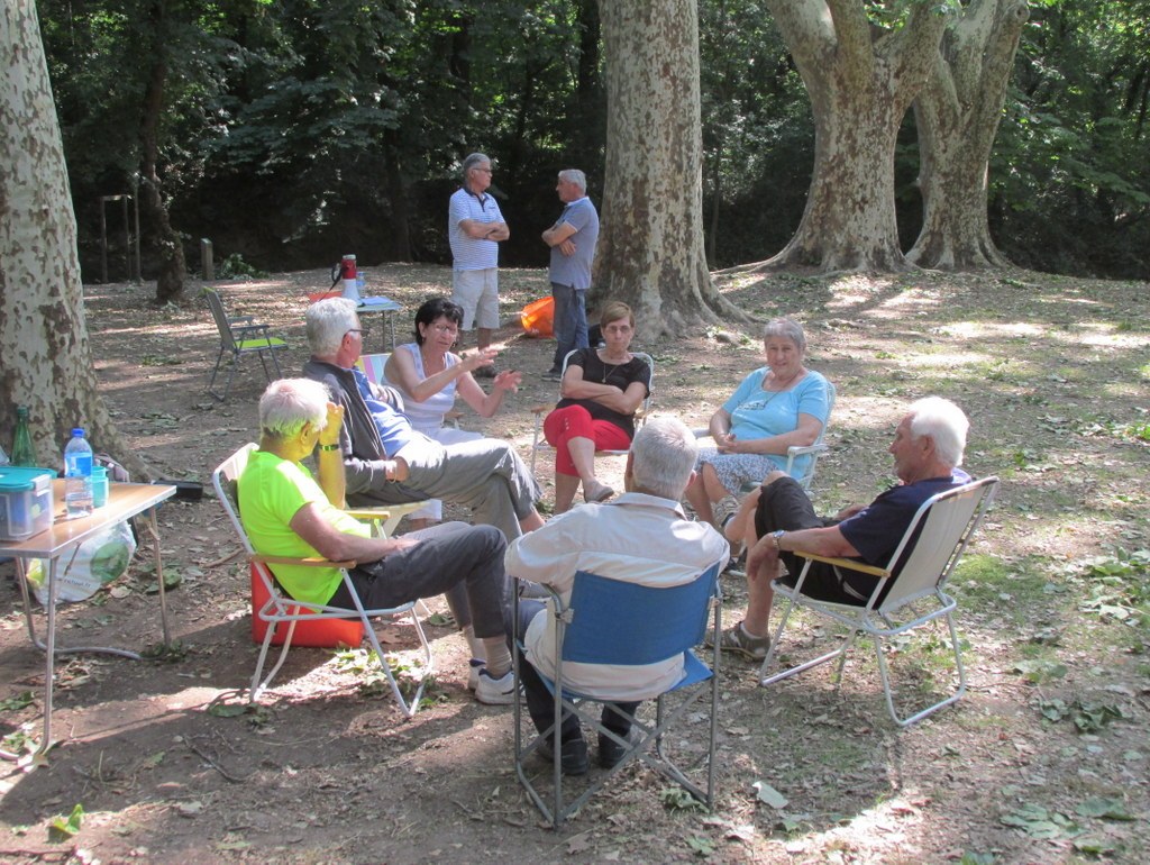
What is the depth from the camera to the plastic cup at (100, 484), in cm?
362.7
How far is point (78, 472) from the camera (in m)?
3.498
